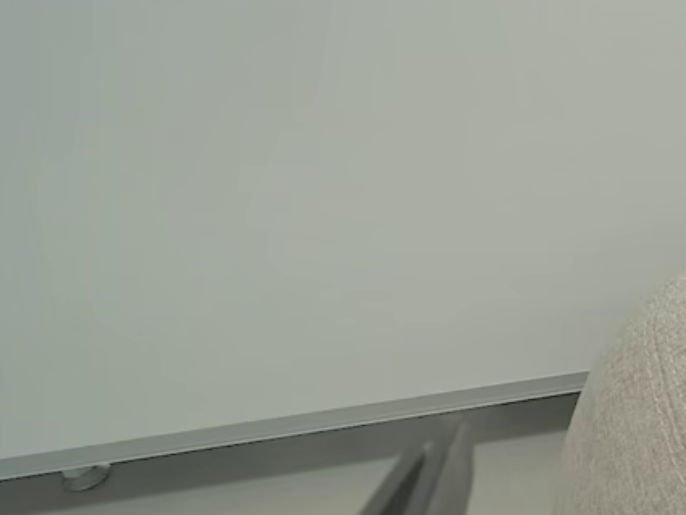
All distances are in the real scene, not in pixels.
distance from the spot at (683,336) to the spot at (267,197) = 349 millimetres
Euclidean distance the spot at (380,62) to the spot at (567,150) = 127 millimetres
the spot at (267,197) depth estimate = 552 millimetres
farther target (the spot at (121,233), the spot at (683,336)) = the spot at (121,233)
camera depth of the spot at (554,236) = 545 millimetres
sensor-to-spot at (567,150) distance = 515 millimetres
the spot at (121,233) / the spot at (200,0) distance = 159 millimetres
